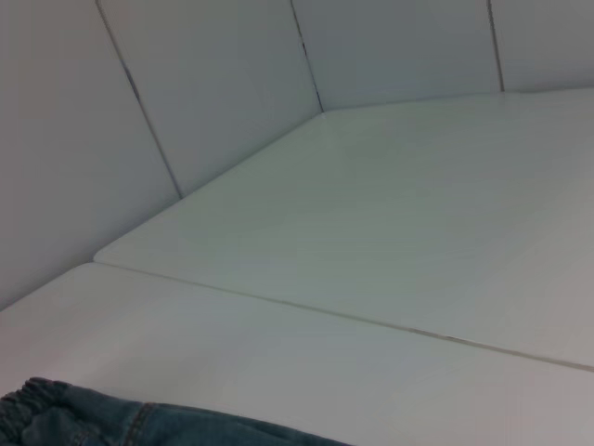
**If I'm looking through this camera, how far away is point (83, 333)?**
Depth: 61.7 cm.

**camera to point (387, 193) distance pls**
Roughly 70.5 cm.

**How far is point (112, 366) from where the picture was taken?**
Its depth is about 53.7 cm.

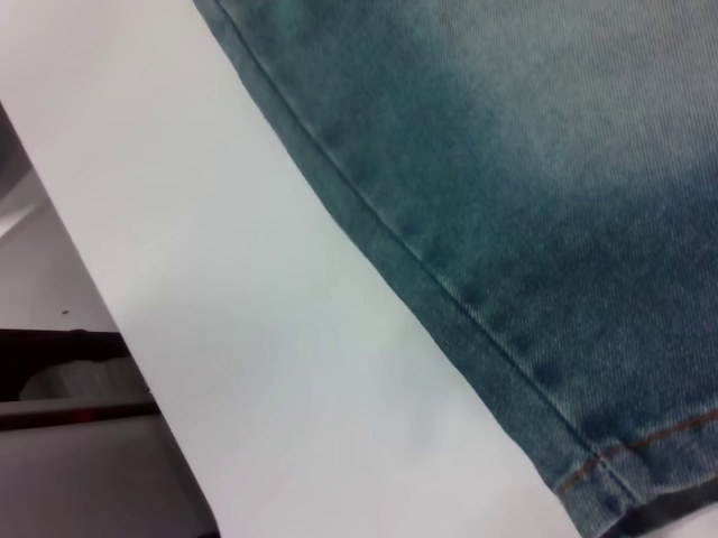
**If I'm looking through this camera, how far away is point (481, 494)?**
Depth: 23.0 cm.

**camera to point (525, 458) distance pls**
Roughly 22.4 cm.

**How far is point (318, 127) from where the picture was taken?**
Its depth is about 26.9 cm.

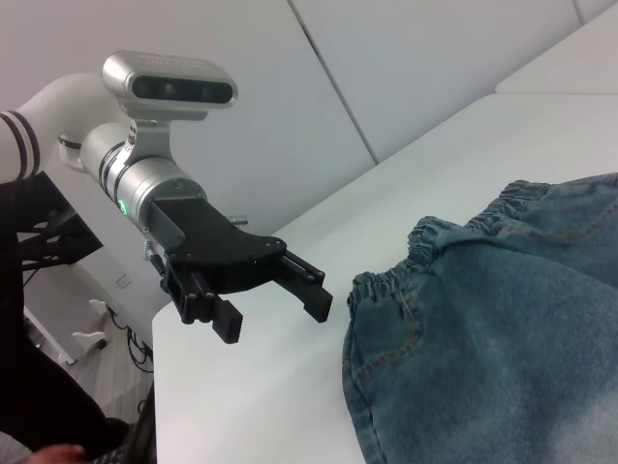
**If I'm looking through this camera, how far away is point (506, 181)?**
Depth: 60.9 cm.

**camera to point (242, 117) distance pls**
Roughly 80.1 cm.

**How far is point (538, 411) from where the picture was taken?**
Its depth is about 33.2 cm.

